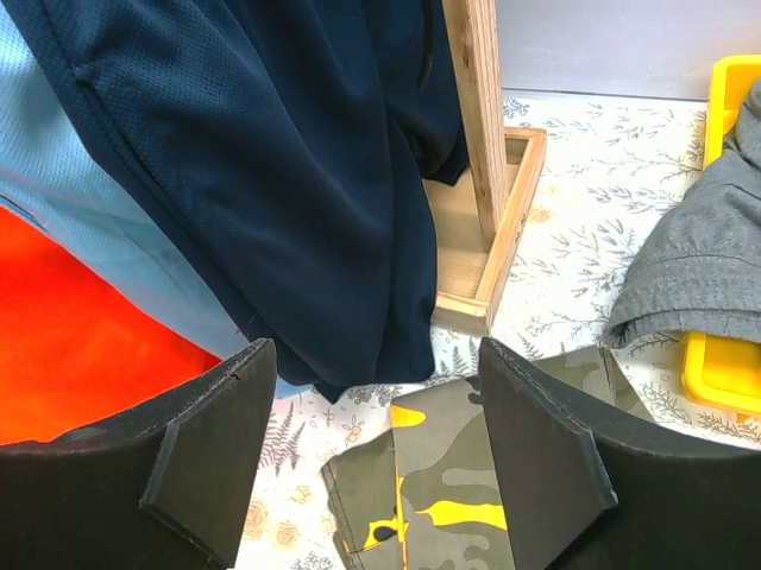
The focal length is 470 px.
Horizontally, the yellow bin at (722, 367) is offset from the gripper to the right.
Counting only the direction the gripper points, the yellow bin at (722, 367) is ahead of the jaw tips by 0.127 metres.
